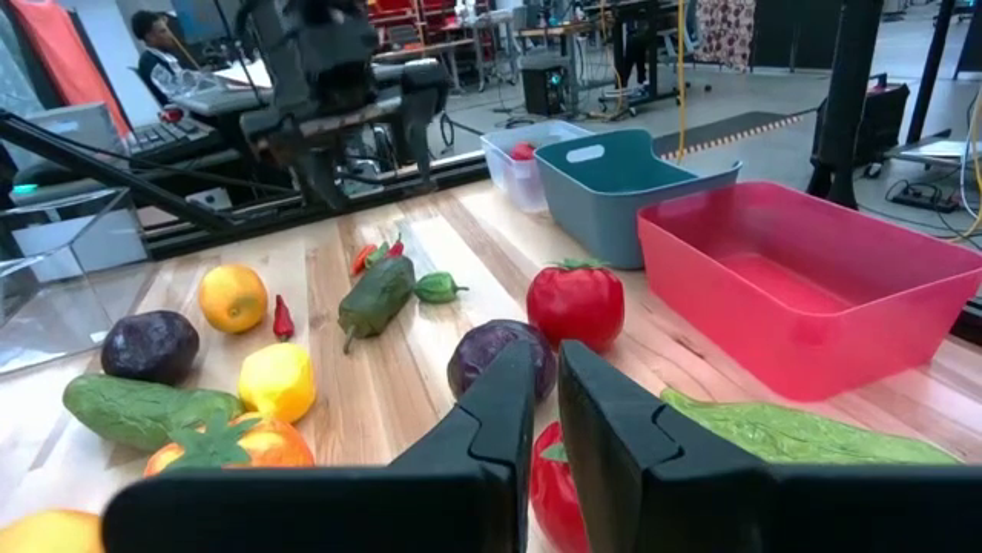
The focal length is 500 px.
How far is the red tomato near (574, 300) from the end of the gripper fingers? Roughly is fine. Reply in plain English. Answer: I'd put it at 9 inches.
Based on this wrist cam shot, is the orange-yellow tomato near (273, 444) left of where the TCP is now? Answer: Yes
Looking at this photo, what's the depth of the orange-yellow tomato near (273, 444)? Roughly is fine. Reply in plain English. Answer: About 10 inches.
